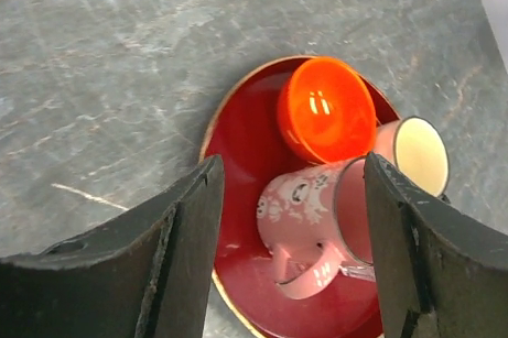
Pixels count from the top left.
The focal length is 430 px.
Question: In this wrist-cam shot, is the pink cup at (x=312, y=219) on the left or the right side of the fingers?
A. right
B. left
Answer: A.

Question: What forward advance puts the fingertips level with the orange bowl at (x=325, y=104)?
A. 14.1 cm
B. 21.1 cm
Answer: B.

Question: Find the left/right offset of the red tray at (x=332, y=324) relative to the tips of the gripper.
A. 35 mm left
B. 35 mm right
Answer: B.

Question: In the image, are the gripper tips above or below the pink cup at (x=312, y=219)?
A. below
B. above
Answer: B.

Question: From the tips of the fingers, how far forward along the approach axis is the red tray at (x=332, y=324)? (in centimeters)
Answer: 2.6 cm.

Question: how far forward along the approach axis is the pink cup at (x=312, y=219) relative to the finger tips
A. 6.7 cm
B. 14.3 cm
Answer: A.

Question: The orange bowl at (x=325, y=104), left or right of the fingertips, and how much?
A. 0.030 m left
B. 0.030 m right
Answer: B.

